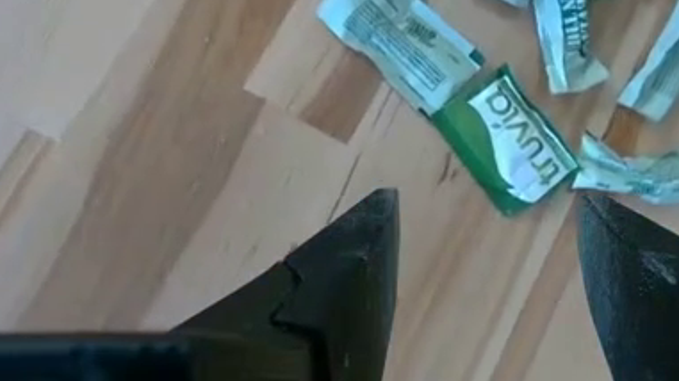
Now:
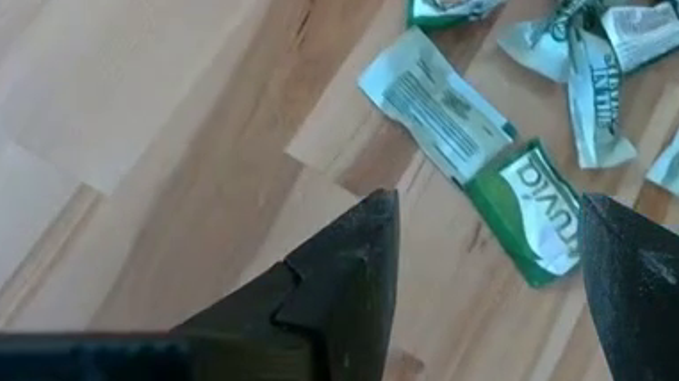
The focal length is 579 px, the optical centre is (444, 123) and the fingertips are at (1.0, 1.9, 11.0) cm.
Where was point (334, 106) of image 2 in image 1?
[293, 38]
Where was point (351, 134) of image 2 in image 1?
[313, 67]
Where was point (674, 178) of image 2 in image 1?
[647, 101]
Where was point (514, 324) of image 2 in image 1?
[486, 257]
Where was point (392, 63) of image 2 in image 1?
out of view
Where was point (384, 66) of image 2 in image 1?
out of view
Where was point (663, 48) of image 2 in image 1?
out of view
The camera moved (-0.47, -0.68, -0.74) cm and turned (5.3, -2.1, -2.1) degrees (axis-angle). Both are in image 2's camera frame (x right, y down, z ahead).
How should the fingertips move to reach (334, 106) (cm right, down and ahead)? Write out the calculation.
In image 1: (293, 38)
Lens distortion: small
Corrected for the turn = (293, 38) rotated by (-5.3, 2.1, 2.1) degrees = (319, 88)
Shift in y = 88 - 106 = -18 px
Pixels from centre = 88 - 123 = -35 px
Depth = (focal length * move down - pixels from centre * move ahead) / shift = (579 * (-0.68) - (-35) * (-0.74)) / (-18) = (-393.72 - 25.9) / (-18) = -419.62 / (-18) = 23.3 cm
Right of the camera = (x - centre x) * depth / focal length = (334 - 444) * 23.3 / 579 = -4.4 cm
Down from the camera = (y - centre y) * depth / focal length = (106 - 123) * 23.3 / 579 = -0.7 cm
Offset = (right, down, depth) - fingertips = (-4.4, -0.7, 23.3) - (1.0, 1.9, 11.0) = (-5.4, -2.6, 12.3) cm
Would closing now pinch that exact spot? no
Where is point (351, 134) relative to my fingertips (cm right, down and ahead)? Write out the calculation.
In image 1: (313, 67)
Lens distortion: small
Corrected for the turn = (313, 67) rotated by (-5.3, 2.1, 2.1) degrees = (337, 117)
Shift in y = 117 - 134 = -17 px
Pixels from centre = 117 - 123 = -6 px
Depth = (focal length * move down - pixels from centre * move ahead) / shift = (579 * (-0.68) - (-6) * (-0.74)) / (-17) = (-393.72 - 4.44) / (-17) = -398.16 / (-17) = 23.4 cm
Right of the camera = (x - centre x) * depth / focal length = (351 - 444) * 23.4 / 579 = -3.8 cm
Down from the camera = (y - centre y) * depth / focal length = (134 - 123) * 23.4 / 579 = 0.4 cm
Offset = (right, down, depth) - fingertips = (-3.8, 0.4, 23.4) - (1.0, 1.9, 11.0) = (-4.8, -1.5, 12.4) cm
Would closing now pinch that exact spot? no
